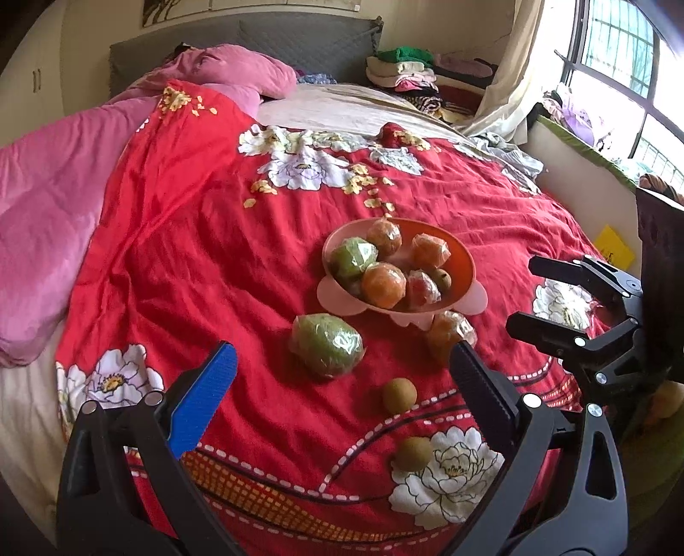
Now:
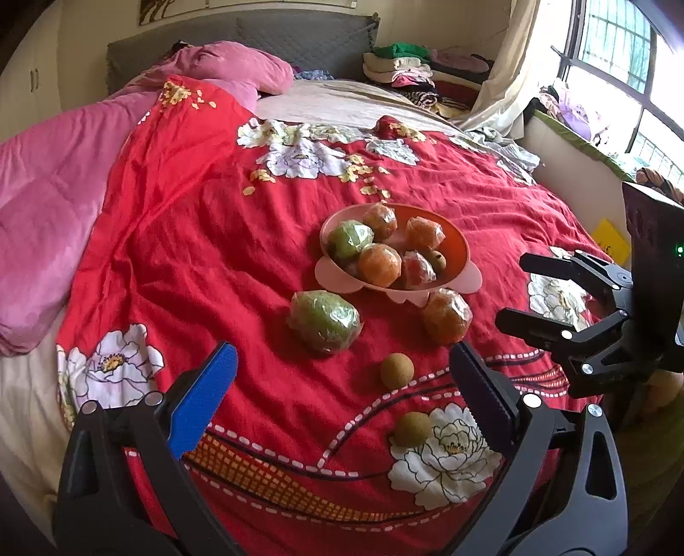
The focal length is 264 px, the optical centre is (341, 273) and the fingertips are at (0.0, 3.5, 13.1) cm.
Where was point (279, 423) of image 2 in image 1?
[281, 449]
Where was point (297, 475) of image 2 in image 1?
[298, 499]
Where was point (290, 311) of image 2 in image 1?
[291, 334]
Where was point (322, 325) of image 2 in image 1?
[324, 352]
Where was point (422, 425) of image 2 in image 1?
[423, 450]
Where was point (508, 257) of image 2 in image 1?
[513, 273]
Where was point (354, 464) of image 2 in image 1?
[355, 488]
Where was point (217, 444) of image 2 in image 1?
[219, 468]
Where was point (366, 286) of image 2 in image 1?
[369, 308]
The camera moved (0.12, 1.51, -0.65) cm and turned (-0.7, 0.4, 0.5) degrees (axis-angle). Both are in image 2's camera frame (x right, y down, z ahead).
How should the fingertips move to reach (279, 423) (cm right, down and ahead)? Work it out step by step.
Same point in image 1: (281, 449)
Lens distortion: too large to triangulate
Depth by eye ≈ 14.8 cm
Right of the camera ≈ -4.0 cm
Down from the camera ≈ 9.8 cm
From the fingertips = (right, down, depth) - fingertips = (-4.0, 9.8, 14.8) - (0.0, 3.5, 13.1) = (-4.0, 6.3, 1.7) cm
If I closed now, would that point be between the fingertips? no
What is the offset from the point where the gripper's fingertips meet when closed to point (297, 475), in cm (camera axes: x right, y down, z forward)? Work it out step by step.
Same point in image 1: (298, 499)
Lens distortion: too large to triangulate
Depth by eye ≈ 12.6 cm
Right of the camera ≈ -2.8 cm
Down from the camera ≈ 12.5 cm
From the fingertips = (right, down, depth) - fingertips = (-2.8, 12.5, 12.6) - (0.0, 3.5, 13.1) = (-2.8, 9.0, -0.5) cm
If I closed now, would that point be between the fingertips? no
